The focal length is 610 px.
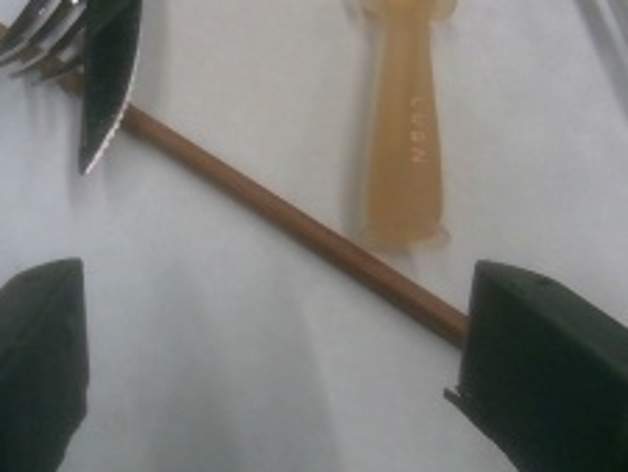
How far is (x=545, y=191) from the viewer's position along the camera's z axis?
0.18m

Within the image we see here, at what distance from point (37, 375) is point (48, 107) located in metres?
0.09

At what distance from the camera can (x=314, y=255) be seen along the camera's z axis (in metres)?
0.15

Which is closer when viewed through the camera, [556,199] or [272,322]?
[272,322]

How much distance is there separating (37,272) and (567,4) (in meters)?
0.19

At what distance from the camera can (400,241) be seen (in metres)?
0.15

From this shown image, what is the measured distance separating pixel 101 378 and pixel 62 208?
41 millimetres

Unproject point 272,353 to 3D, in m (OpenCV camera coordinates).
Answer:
(-0.010, 0.027, 0.141)

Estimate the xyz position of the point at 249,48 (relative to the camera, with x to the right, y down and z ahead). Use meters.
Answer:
(-0.018, -0.051, 0.167)

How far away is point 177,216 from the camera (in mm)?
145

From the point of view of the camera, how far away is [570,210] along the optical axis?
0.18 m

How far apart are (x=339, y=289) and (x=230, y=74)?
64 mm

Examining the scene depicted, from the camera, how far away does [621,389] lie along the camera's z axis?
0.07 m

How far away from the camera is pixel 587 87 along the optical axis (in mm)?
198

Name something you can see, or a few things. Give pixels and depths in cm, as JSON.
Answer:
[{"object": "wood-handled fork", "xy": [34, 26], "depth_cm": 14.8}, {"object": "amber plastic spoon", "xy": [403, 132], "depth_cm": 15.4}]

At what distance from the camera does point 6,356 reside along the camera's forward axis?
2.58 inches

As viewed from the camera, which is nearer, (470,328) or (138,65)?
(470,328)

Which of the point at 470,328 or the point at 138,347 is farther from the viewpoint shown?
the point at 138,347
